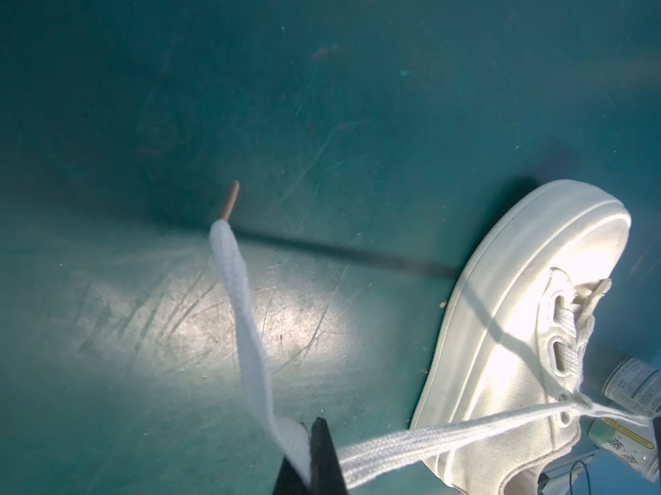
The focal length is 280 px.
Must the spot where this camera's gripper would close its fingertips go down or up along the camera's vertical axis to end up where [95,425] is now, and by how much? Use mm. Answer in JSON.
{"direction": "down", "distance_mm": 30}

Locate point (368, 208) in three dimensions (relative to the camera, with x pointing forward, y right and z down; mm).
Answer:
(161, 21, -20)

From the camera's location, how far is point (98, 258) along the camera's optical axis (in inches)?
4.32

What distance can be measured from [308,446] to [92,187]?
4.60 inches

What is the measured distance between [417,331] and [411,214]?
0.092 meters

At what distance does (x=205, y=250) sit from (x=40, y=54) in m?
0.080

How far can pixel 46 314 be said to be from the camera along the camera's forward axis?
10.7cm

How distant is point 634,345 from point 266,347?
60.7cm

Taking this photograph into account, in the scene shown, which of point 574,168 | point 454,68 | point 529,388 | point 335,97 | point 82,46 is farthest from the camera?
point 574,168

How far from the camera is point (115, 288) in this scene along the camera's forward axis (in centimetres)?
11.6

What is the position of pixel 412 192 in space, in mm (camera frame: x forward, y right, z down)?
(172, 48, -30)

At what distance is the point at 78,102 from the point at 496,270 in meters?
0.232

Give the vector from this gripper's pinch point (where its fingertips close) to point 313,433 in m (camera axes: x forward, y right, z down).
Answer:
(-0.009, 0.003, -0.004)

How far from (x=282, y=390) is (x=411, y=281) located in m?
0.112

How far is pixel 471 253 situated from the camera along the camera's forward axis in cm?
21.5

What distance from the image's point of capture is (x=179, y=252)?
123mm

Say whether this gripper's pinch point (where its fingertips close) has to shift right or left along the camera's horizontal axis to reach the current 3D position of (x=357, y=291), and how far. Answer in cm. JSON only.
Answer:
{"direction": "right", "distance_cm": 2.5}

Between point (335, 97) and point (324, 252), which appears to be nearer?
point (335, 97)

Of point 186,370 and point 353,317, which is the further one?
point 353,317

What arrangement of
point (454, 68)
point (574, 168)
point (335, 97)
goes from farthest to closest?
point (574, 168) > point (454, 68) > point (335, 97)

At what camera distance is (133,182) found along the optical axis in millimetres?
107

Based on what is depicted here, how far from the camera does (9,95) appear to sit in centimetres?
8.5

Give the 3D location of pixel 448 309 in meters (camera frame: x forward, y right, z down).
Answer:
(0.220, 0.090, 0.045)

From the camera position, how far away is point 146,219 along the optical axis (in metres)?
0.113

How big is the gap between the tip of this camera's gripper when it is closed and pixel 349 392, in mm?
129

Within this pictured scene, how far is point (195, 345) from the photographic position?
0.463 ft
